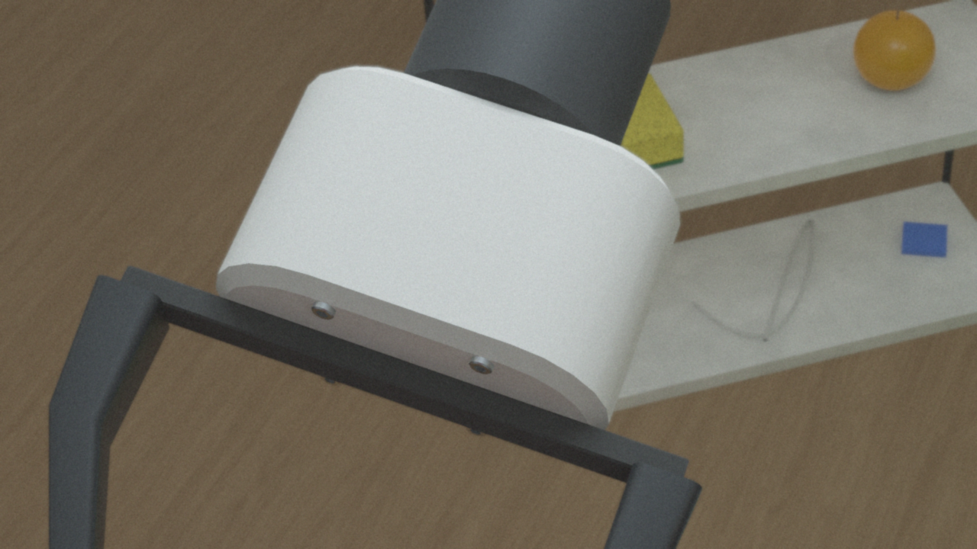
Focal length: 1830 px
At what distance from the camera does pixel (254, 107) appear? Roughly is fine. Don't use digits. Two hundred twenty-eight centimetres
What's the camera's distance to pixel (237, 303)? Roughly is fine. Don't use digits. Thirty-eight centimetres
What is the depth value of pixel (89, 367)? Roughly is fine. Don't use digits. Thirty-seven centimetres
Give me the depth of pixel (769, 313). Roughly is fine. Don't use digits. One hundred ninety-one centimetres
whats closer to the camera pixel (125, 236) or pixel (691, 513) Pixel (691, 513)
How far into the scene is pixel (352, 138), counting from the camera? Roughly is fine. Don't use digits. Thirty-eight centimetres
